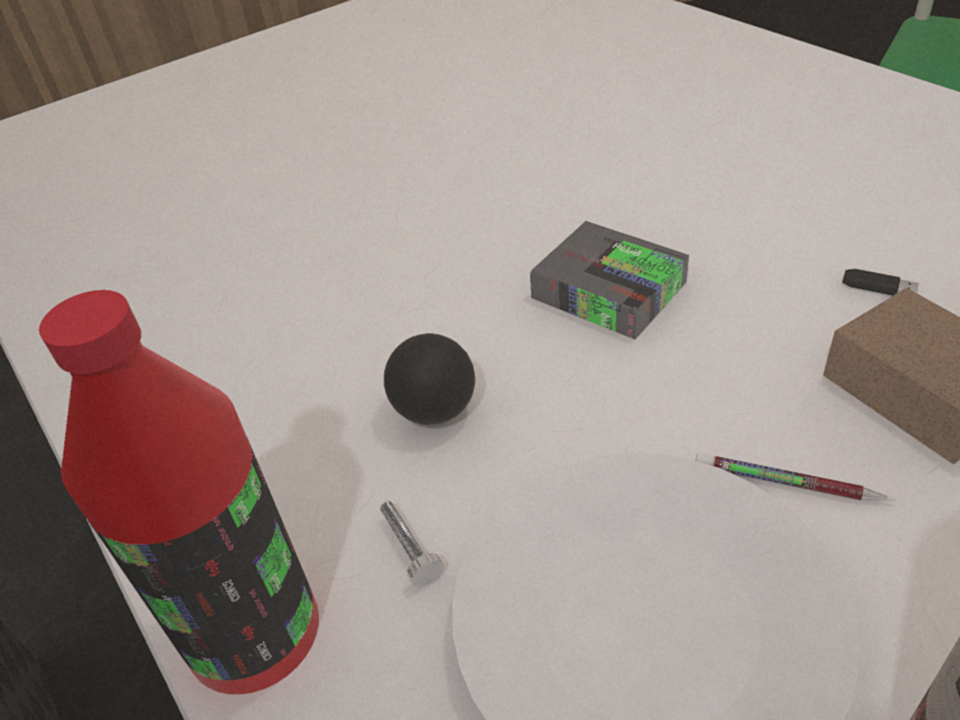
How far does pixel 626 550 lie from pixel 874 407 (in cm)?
18.4

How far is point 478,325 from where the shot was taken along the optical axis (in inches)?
23.31

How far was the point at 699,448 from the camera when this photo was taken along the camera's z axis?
493mm

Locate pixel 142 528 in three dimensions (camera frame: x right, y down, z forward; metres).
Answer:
(-0.127, 0.063, 0.313)

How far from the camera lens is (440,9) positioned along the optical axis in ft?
3.414

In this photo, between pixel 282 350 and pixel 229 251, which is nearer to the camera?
pixel 282 350

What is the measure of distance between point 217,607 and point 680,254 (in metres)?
0.388

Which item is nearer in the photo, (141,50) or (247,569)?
(247,569)

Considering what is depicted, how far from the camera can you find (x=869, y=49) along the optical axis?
2.707 m

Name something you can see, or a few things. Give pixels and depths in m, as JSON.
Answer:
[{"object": "USB stick", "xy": [876, 282], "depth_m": 0.574}, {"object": "box", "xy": [609, 278], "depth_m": 0.576}]

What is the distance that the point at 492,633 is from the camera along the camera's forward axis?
40.3 cm

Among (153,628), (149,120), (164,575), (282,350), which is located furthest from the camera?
(149,120)

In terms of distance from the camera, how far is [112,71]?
2.814 meters

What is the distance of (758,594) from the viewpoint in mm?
414

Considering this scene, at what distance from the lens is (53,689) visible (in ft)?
4.341

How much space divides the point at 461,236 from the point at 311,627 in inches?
13.93

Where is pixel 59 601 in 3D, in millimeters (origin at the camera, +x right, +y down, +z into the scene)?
(-727, 418, 1442)

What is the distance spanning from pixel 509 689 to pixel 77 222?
1.928 ft
